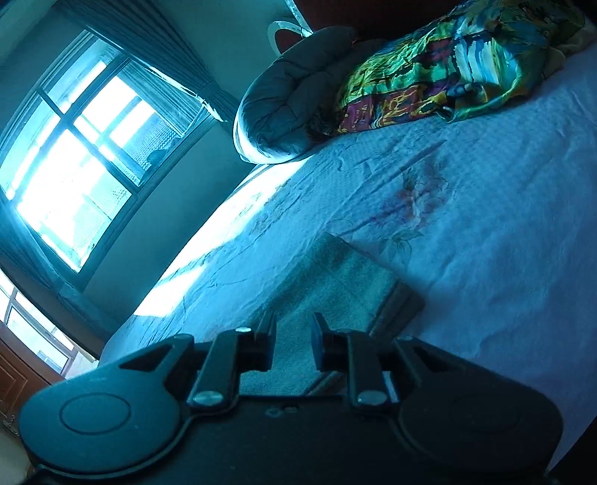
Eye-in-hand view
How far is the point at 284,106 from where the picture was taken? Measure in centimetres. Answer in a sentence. The point at 284,106 sits 62 centimetres from the camera.
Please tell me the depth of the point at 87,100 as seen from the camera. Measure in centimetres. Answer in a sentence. The camera sees the point at 87,100 at a depth of 130 centimetres.
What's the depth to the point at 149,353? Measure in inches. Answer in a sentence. Looking through the camera, the point at 149,353 is about 3 inches away.
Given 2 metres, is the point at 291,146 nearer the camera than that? yes
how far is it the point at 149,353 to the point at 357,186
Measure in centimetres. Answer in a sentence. Taking depth into account, the point at 149,353 and the point at 357,186 are 33 centimetres apart.
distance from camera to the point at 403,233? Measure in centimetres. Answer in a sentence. The estimated depth of the point at 403,233 from the camera is 23 centimetres.
